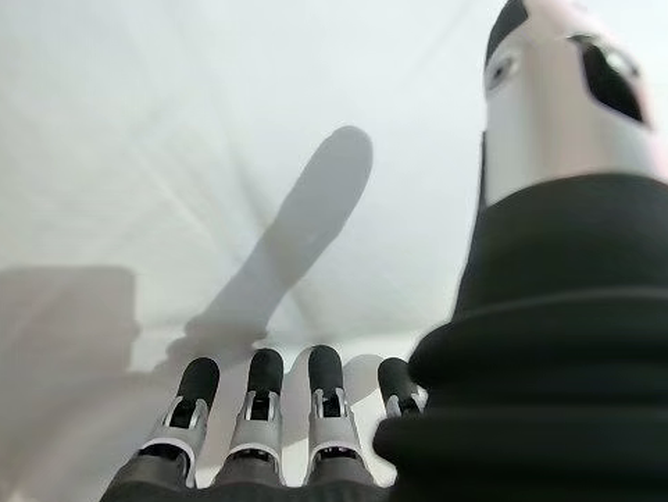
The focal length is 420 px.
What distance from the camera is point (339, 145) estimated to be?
0.158 metres

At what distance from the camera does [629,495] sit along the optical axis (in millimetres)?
46

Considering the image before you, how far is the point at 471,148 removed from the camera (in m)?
0.165

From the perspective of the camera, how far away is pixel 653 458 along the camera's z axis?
46 millimetres

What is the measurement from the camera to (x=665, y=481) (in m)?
0.046

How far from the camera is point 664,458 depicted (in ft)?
0.151

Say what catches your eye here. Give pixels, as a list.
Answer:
- sheet (131,100)
